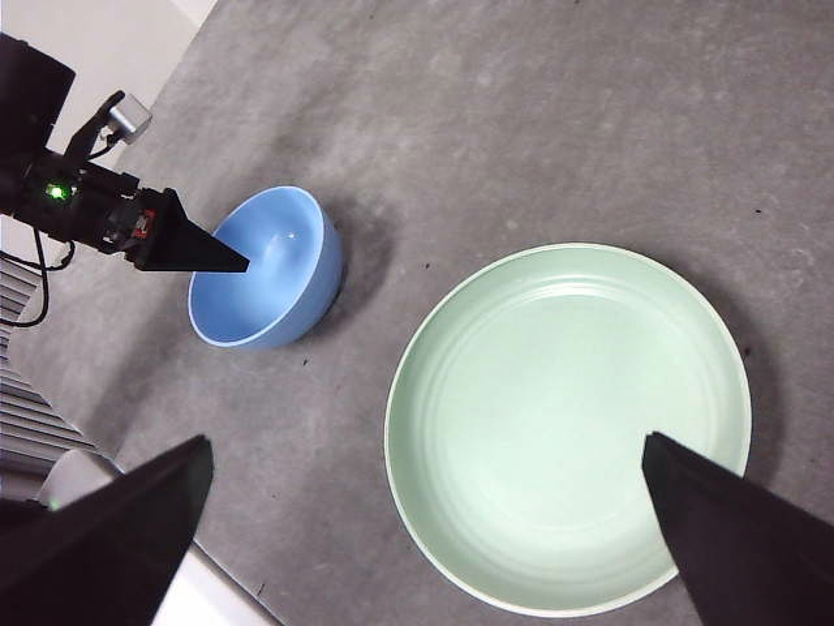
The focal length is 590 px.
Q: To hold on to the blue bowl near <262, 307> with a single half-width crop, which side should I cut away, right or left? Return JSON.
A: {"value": "right"}
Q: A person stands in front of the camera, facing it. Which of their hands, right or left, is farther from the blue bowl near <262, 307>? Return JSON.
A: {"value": "left"}
